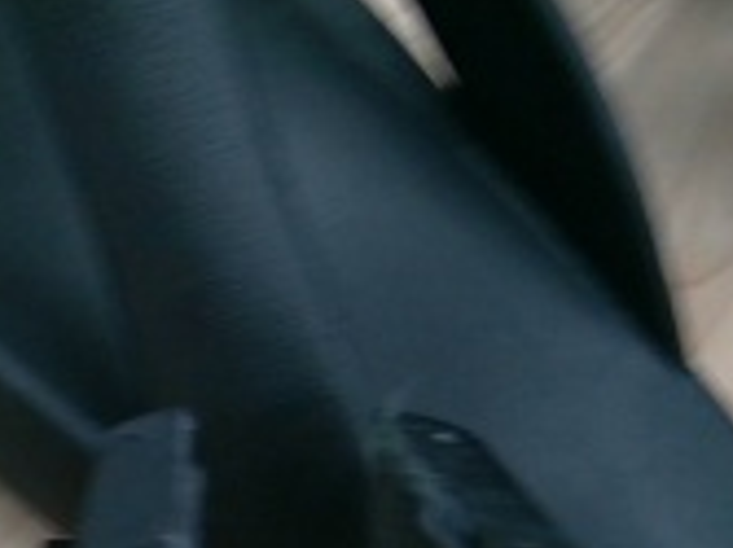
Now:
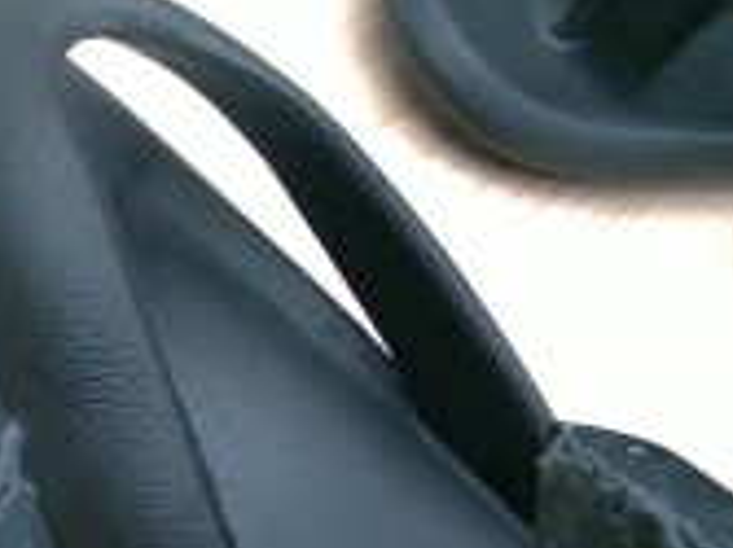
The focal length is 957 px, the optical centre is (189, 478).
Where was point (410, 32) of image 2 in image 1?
out of view
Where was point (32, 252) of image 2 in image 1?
out of view
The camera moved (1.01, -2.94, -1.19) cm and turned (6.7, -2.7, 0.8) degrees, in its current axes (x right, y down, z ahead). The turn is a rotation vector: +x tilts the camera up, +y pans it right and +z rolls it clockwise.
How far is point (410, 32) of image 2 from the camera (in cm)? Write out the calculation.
In image 1: out of view, so can't triangulate
Estimated depth: about 24.5 cm
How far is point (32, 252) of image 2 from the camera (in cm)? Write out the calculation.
In image 1: out of view, so can't triangulate
Estimated depth: about 12.9 cm
